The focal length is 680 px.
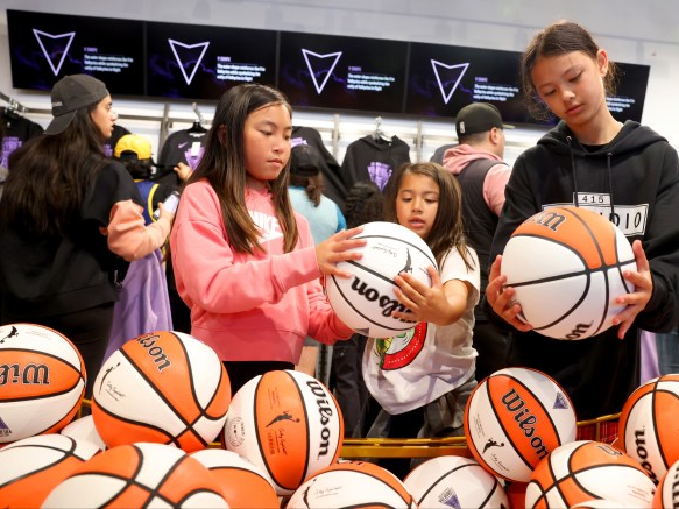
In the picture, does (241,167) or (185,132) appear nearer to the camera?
(241,167)

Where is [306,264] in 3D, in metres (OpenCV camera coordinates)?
(-0.10, 0.03, 2.11)

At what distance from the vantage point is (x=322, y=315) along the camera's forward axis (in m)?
2.53

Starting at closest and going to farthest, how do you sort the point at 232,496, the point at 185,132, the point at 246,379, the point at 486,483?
1. the point at 232,496
2. the point at 486,483
3. the point at 246,379
4. the point at 185,132

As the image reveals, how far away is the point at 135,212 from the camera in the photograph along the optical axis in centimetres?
341

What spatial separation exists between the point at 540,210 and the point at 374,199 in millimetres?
3099

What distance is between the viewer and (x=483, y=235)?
12.1 ft

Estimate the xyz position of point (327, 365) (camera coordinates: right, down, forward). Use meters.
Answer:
(-0.10, 0.96, 5.87)

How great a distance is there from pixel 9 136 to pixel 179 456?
600cm

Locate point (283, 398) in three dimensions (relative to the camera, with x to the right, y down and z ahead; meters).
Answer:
(-0.16, 0.41, 1.91)

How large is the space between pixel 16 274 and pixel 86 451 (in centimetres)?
189

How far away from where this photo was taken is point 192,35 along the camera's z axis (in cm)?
692

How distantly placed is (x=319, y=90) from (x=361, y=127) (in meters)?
0.58

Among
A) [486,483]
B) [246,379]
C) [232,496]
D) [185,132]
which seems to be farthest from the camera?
[185,132]

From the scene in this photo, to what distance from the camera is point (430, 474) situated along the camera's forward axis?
6.40ft

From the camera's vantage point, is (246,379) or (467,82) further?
(467,82)

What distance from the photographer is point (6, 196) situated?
3.41 metres

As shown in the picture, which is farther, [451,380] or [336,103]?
[336,103]

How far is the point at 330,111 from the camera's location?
280 inches

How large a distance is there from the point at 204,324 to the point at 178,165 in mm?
3792

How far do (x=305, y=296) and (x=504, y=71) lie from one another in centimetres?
545

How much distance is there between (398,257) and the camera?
200 cm

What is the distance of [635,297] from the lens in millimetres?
1813
